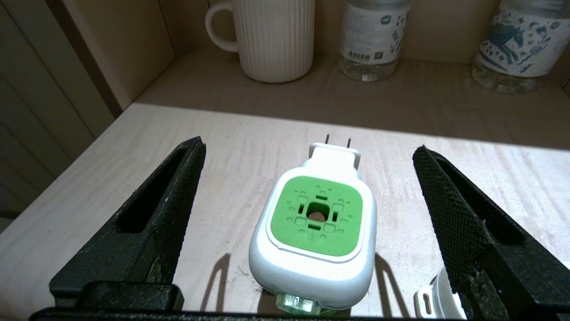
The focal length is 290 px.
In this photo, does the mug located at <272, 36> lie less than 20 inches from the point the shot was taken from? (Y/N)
Y
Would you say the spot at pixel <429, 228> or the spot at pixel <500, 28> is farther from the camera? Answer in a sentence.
Depth comparison of the spot at pixel <429, 228> and the spot at pixel <500, 28>: the farther is the spot at pixel <500, 28>.
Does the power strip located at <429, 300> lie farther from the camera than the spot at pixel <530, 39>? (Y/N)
N
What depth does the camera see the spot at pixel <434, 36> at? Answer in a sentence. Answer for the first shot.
Looking through the camera, the spot at pixel <434, 36> is about 13.6 inches away.
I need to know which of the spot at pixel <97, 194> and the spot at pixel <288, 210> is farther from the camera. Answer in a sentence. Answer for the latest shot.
Out of the spot at pixel <97, 194> and the spot at pixel <288, 210>, the one further from the camera is the spot at pixel <97, 194>.
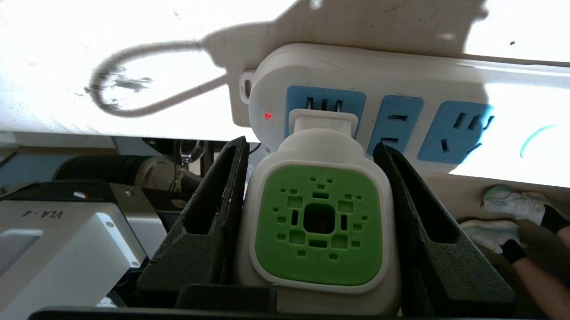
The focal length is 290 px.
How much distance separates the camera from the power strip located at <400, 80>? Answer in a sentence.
Relative to the camera, the power strip located at <400, 80> sits at a depth of 4.8 inches.
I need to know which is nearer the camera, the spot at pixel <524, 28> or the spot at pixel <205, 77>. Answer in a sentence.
Of the spot at pixel <205, 77> and the spot at pixel <524, 28>, the one nearer the lens is the spot at pixel <524, 28>.
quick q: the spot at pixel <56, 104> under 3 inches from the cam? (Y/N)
N
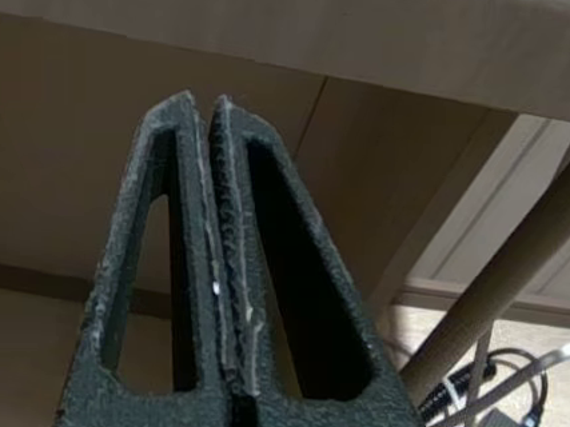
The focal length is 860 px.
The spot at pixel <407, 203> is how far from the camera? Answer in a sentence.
In this image, the depth of the spot at pixel <407, 203> is roughly 25.0 inches.
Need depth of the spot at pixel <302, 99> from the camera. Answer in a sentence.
The scene depth at the spot at pixel <302, 99> is 28.1 inches.
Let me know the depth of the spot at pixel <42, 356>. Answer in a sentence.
The camera is separated from the spot at pixel <42, 356> by 32.7 inches.
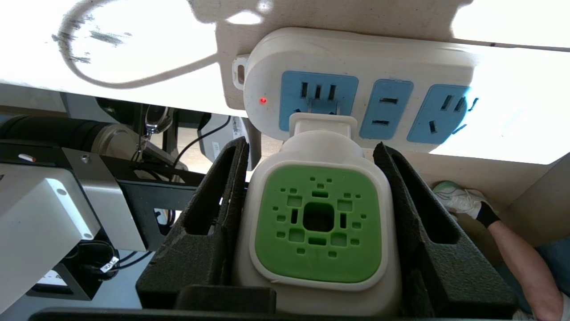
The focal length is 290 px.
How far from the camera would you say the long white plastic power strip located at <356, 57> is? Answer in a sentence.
The z-distance from the camera to the long white plastic power strip located at <356, 57> is 4.7 inches.
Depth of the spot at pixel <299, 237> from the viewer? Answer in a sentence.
From the look of it, the spot at pixel <299, 237> is 3.0 inches from the camera.
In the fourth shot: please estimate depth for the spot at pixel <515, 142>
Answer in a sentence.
The scene depth at the spot at pixel <515, 142> is 5.6 inches.
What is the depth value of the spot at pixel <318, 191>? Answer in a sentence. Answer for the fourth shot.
From the look of it, the spot at pixel <318, 191> is 3.2 inches from the camera.
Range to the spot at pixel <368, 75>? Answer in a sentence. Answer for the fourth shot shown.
The distance from the camera to the spot at pixel <368, 75> comes out to 4.9 inches.
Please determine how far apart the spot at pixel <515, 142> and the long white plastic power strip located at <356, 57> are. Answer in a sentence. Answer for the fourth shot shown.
The distance separating the spot at pixel <515, 142> and the long white plastic power strip located at <356, 57> is roughly 3.7 inches.
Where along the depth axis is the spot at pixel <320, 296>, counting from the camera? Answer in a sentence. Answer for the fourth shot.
The camera sees the spot at pixel <320, 296> at a depth of 2.7 inches.
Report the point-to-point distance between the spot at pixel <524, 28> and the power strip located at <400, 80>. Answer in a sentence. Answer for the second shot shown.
Taking depth into account, the spot at pixel <524, 28> and the power strip located at <400, 80> are 2.2 inches apart.
